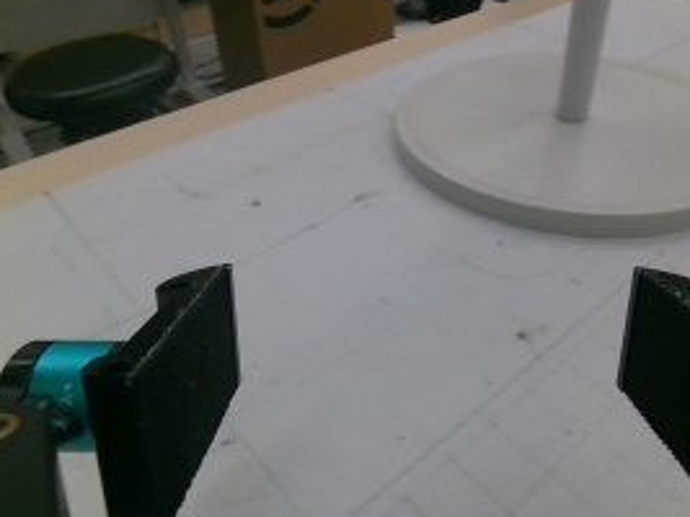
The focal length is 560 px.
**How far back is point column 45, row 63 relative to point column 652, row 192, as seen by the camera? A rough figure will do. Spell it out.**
thirty-one inches

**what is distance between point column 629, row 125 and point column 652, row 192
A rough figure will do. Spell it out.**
three inches

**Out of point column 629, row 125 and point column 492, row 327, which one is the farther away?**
point column 629, row 125

